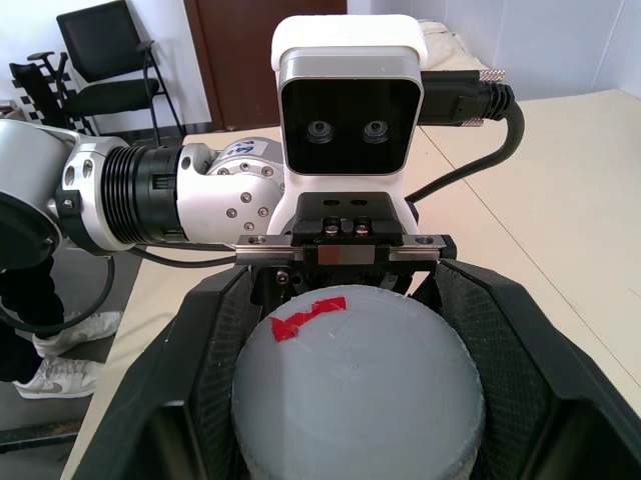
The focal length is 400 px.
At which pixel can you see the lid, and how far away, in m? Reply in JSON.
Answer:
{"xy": [355, 385], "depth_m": 0.070}

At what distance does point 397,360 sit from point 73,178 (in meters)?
0.200

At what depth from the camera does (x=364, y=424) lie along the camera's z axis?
0.065 meters

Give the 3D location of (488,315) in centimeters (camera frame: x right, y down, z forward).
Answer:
(3.2, 1.4, 7.2)

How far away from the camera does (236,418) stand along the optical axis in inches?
2.68

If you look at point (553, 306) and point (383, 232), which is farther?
point (553, 306)

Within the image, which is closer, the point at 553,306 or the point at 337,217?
the point at 337,217

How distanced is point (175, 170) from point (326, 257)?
0.122 metres

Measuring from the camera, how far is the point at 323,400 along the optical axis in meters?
0.068

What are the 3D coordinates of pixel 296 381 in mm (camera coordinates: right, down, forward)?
(-4, 26, 71)

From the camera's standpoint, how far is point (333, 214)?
130 mm

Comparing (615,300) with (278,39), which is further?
(615,300)

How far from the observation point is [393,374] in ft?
0.235

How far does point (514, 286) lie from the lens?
0.242 feet

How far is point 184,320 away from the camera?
0.067m

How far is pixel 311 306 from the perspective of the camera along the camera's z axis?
8.4cm

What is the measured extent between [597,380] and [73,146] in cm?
25.1

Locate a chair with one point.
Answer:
(101, 70)

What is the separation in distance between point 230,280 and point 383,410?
0.038 metres
